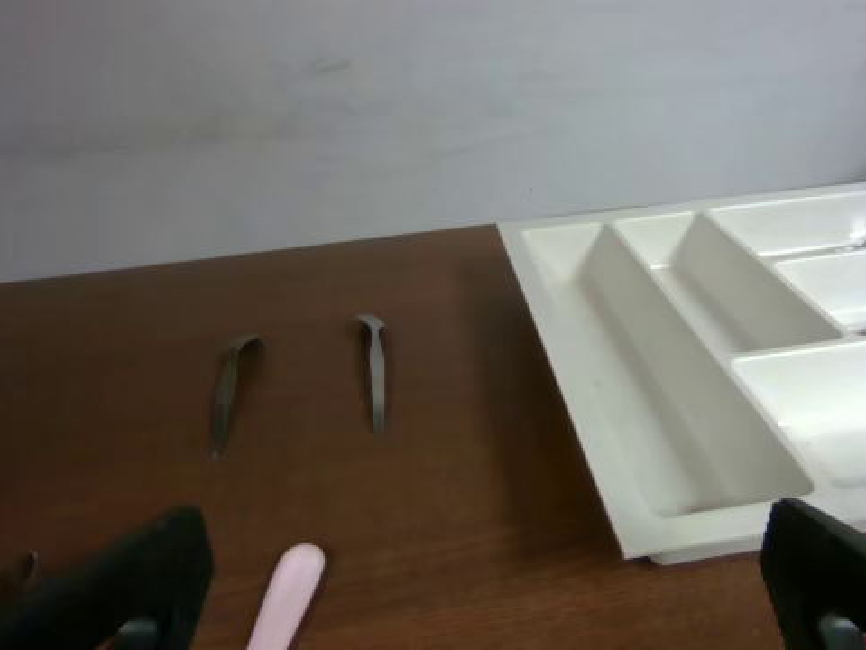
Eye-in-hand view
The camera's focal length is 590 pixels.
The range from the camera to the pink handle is 10.9 inches.
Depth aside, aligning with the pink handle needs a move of 3.5 inches to the left and 5.9 inches down.
